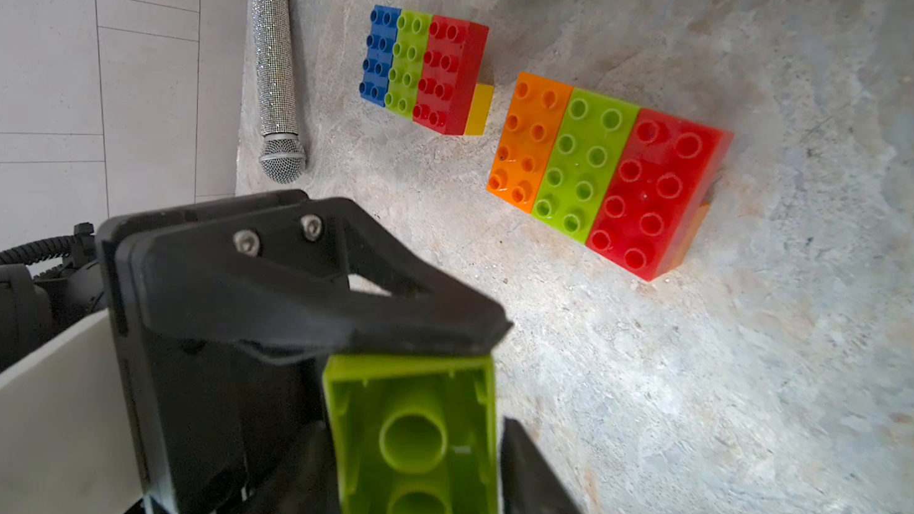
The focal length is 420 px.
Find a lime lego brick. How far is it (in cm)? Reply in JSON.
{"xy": [410, 407], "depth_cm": 8.4}
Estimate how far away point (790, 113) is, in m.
0.175
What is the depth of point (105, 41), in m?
0.560
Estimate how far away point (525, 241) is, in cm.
27.6
